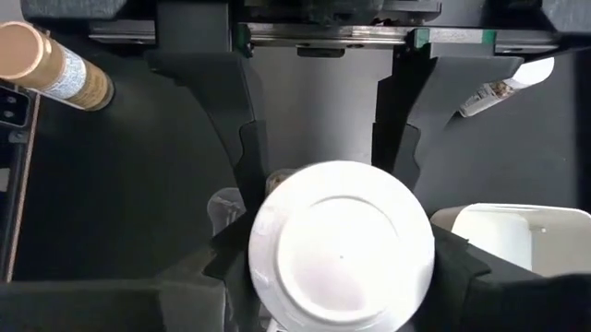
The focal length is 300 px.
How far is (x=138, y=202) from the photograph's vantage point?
1.261 ft

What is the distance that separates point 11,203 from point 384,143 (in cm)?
49.4

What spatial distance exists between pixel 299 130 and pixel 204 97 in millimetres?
300

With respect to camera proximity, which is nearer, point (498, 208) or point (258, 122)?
point (258, 122)

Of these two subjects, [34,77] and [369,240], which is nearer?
[369,240]

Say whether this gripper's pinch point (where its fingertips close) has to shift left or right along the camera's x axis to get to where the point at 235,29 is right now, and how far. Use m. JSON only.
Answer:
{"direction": "left", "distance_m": 0.030}

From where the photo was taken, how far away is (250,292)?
86 millimetres

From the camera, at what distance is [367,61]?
0.396m

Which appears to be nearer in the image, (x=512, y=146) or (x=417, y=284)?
(x=417, y=284)

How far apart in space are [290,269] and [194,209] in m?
0.340

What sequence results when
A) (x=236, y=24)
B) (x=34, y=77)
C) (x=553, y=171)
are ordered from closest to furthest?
(x=236, y=24)
(x=34, y=77)
(x=553, y=171)

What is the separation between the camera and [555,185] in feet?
1.224

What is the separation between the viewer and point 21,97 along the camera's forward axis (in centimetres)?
38.1

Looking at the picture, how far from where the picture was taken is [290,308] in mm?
70

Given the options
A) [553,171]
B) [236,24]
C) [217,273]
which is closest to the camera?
[217,273]

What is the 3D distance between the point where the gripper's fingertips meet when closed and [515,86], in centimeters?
28.5

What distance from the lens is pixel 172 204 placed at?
0.383m

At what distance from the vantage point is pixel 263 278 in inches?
2.89

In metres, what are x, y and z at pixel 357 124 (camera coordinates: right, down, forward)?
(0.077, -0.056, 0.387)

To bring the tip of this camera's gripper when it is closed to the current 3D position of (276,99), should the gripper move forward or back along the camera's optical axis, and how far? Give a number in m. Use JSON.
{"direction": "forward", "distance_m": 0.284}

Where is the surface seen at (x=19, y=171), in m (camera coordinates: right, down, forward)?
(-0.370, 0.007, 0.390)

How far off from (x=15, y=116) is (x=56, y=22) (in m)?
0.412

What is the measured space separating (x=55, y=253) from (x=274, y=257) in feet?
1.464

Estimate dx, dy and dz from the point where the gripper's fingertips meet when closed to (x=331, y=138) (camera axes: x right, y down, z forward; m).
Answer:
(0.032, -0.055, 0.277)

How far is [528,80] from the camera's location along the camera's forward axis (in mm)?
279

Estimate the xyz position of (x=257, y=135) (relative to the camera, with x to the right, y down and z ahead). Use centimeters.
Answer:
(-1.3, -1.0, 9.4)
